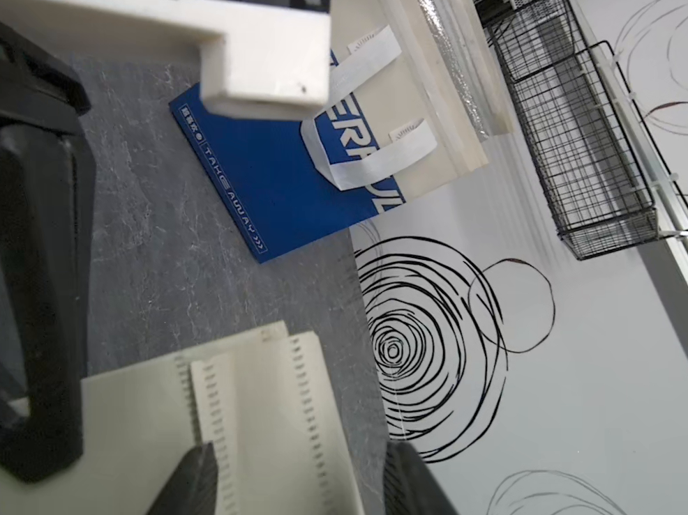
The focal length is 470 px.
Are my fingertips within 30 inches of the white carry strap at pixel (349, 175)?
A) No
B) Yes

B

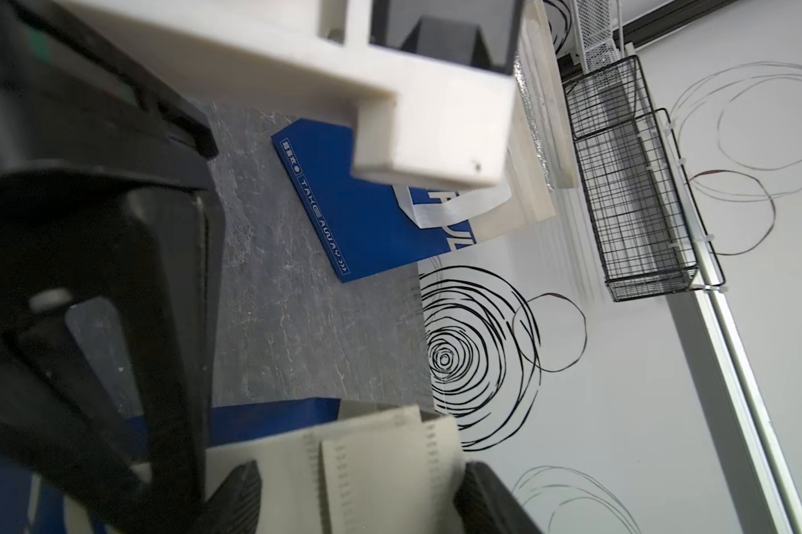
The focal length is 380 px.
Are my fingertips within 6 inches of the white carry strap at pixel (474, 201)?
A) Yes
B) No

B

